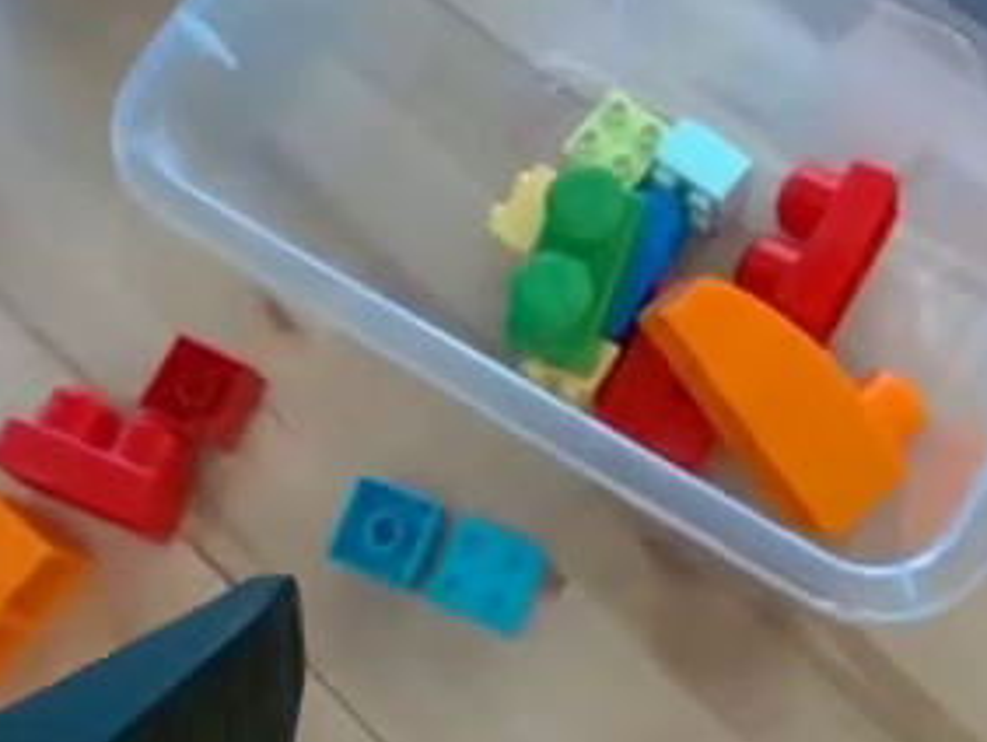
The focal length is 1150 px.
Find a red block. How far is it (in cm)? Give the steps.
Position in the image: (103, 463)
Opposite edges: (16, 420), (188, 491)
Size in the image = √((188 - 16)² + (491 - 420)²) = 186 px
Physical size ≈ 6.5 cm
Distance from the camera = focal length · physical size / size in the image = 1150 · 6.5 / 186 = 40.2 cm
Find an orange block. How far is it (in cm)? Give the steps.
Position in the image: (817, 432)
Opposite edges: (660, 348), (900, 478)
Size in the image = √((900 - 660)² + (478 - 348)²) = 273 px
Physical size ≈ 9.1 cm
Distance from the camera = focal length · physical size / size in the image = 1150 · 9.1 / 273 = 38.3 cm
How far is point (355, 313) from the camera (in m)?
0.28
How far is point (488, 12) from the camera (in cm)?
47.3
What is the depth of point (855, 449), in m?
0.37
